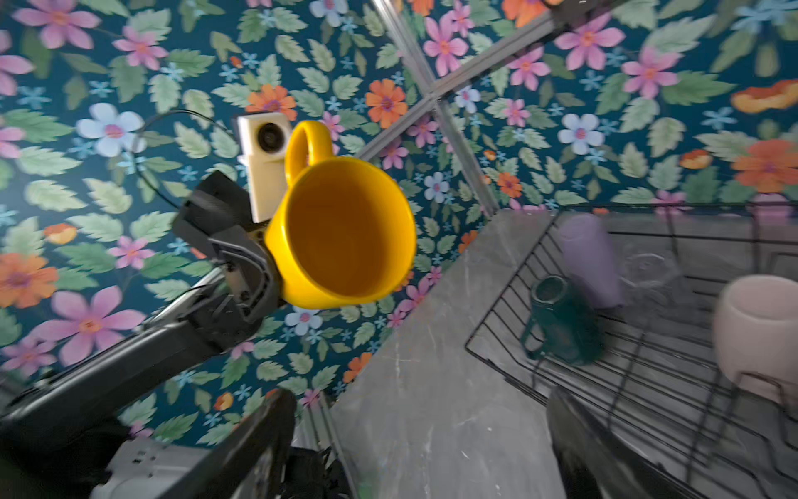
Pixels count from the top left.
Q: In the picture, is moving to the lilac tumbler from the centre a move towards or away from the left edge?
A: Away from.
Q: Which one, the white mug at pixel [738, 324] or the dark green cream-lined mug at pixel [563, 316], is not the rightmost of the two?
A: The dark green cream-lined mug.
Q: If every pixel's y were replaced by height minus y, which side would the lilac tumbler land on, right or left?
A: Right.
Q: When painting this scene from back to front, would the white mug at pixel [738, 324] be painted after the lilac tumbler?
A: Yes.
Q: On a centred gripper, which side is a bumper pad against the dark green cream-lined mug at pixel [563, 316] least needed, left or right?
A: Left.
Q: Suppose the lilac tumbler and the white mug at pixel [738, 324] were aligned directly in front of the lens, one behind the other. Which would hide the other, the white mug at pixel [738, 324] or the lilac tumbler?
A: The white mug.
